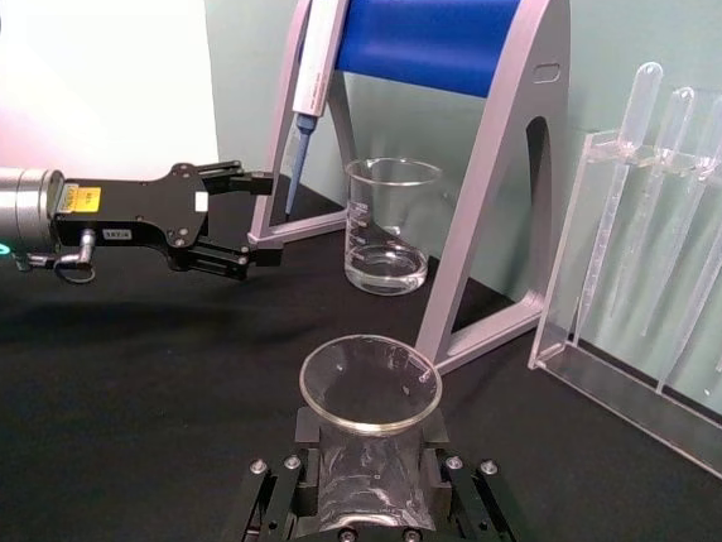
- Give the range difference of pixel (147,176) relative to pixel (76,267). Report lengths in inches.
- 25.9 inches.
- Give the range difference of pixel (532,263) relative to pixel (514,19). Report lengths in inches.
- 5.3 inches.
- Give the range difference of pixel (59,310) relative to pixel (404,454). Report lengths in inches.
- 11.4 inches.
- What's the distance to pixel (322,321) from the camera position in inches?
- Estimated at 17.4 inches.
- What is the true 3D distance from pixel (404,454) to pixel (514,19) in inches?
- I'd say 10.9 inches.
